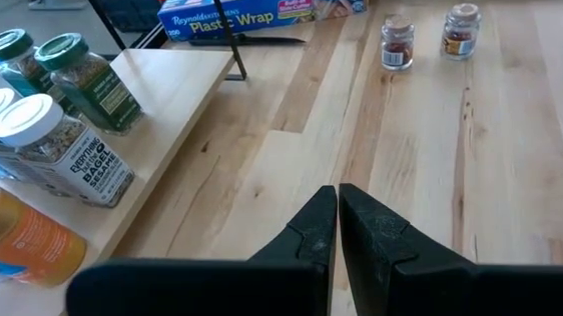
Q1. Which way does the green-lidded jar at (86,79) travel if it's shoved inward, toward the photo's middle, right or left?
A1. right

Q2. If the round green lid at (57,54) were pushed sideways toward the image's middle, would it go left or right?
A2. right

